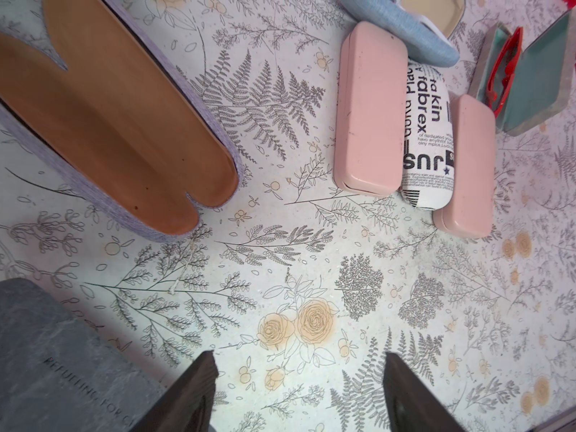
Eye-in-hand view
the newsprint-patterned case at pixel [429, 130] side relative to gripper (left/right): Right
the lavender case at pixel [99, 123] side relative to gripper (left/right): Left
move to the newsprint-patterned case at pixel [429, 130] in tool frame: Right 13 cm, up 5 cm and forward 22 cm
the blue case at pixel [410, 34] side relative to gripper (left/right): Right
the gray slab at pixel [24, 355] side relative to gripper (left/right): Left
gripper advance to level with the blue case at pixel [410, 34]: 24 cm
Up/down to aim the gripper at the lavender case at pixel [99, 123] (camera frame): Up
